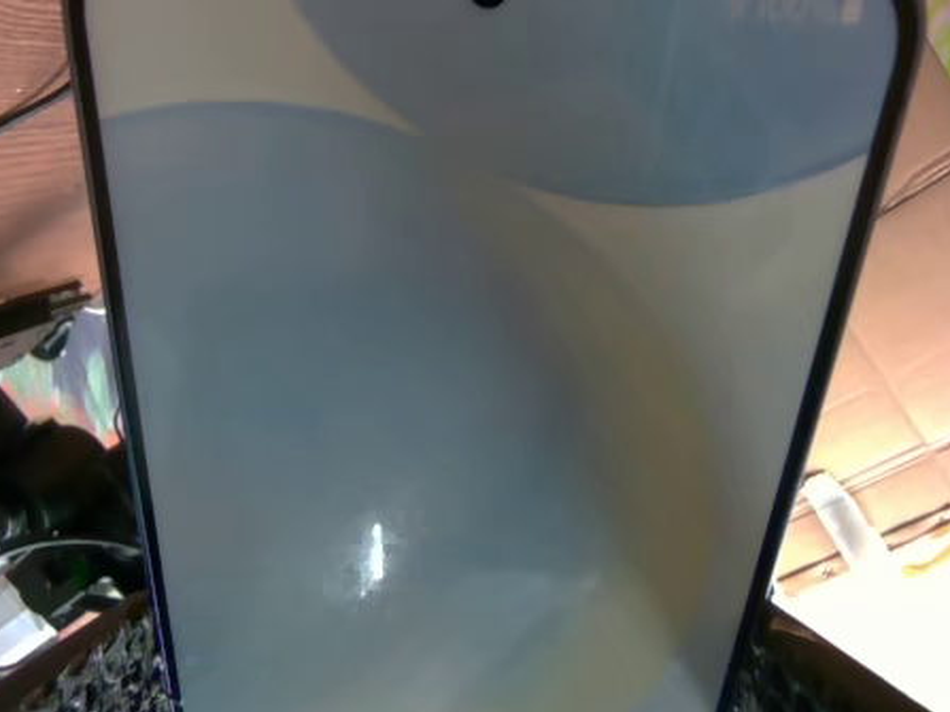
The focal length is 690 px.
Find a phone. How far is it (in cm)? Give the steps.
Location: (485, 219)
Opposite edges: (122, 382), (823, 382)
Span in pixels = 823 − 122 = 701 px
True span ≈ 7.4 cm
Depth = focal length × true span ÷ span in pixels = 690 × 7.4 ÷ 701 = 7.3 cm
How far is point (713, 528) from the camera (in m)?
0.078
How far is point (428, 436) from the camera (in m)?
0.075
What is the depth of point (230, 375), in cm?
7.3
